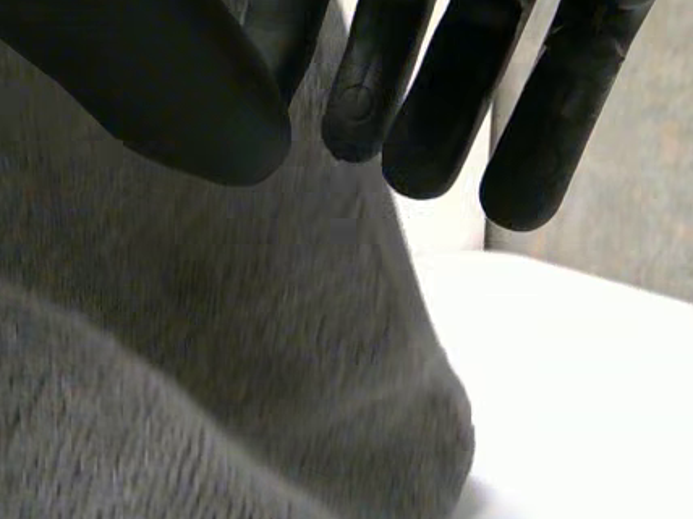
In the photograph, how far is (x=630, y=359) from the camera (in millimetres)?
490

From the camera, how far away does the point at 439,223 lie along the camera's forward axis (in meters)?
0.825

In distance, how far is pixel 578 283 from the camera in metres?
0.697

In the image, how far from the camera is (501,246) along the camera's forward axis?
854 millimetres

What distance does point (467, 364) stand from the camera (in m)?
0.477

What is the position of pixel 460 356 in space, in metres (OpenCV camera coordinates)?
(0.086, 0.072, 0.490)

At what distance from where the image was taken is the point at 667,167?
63.9cm

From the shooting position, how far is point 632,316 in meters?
0.594

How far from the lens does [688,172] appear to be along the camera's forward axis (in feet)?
2.030

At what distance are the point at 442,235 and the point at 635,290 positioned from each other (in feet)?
0.803

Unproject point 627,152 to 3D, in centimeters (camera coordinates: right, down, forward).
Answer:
(29.7, -11.4, 67.6)

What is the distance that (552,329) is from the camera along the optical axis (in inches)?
21.82

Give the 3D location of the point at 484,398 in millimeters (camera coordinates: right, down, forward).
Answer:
(90, 90, 425)
